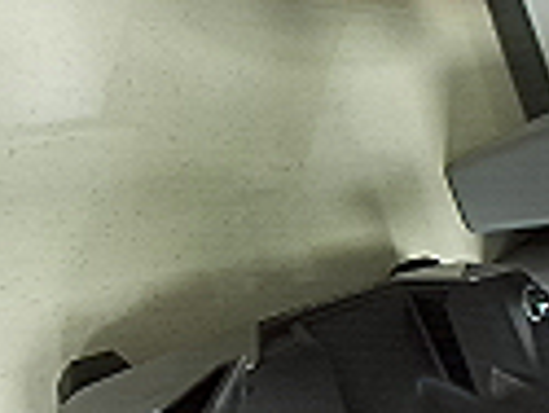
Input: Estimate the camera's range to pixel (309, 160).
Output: 81.0 centimeters
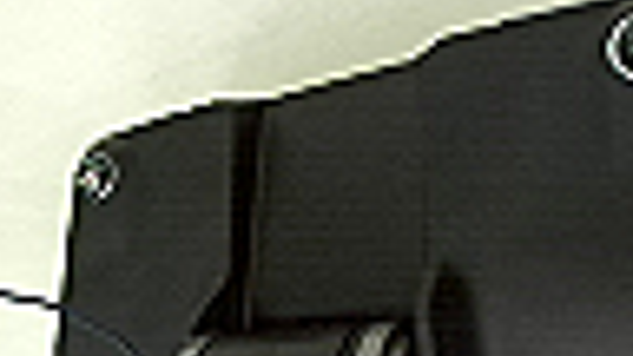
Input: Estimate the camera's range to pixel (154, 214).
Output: 61.4 centimeters
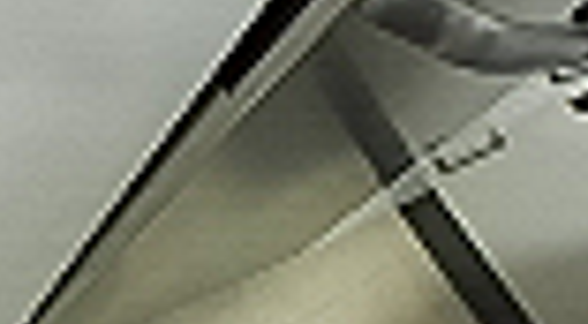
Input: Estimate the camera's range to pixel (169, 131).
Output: 40.3 centimeters
